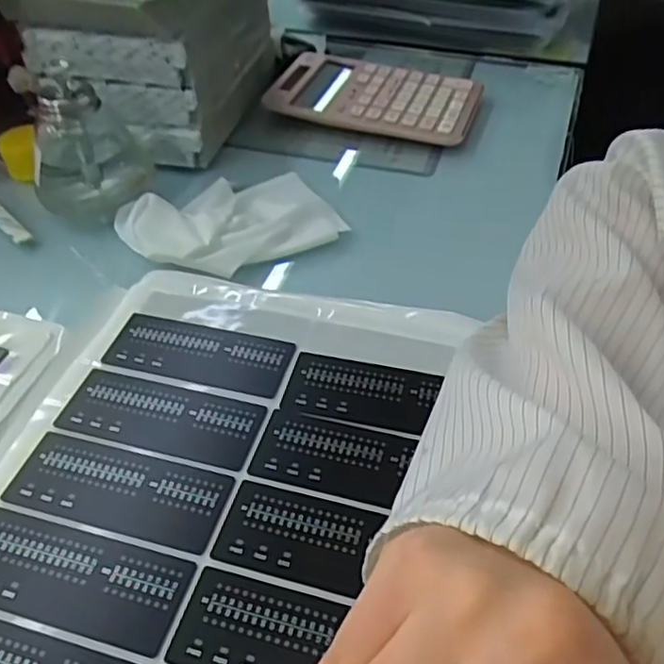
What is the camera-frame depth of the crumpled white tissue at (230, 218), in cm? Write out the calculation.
Opposite edges: (128, 247), (331, 206)
Real size across the view ≈ 14.6 cm
Apparent size = √((331 − 128)² + (247 − 206)²) = 207 px
Focal length ≈ 620 px
Depth = focal length × real size ÷ apparent size = 620 × 14.6 ÷ 207 = 43.7 cm
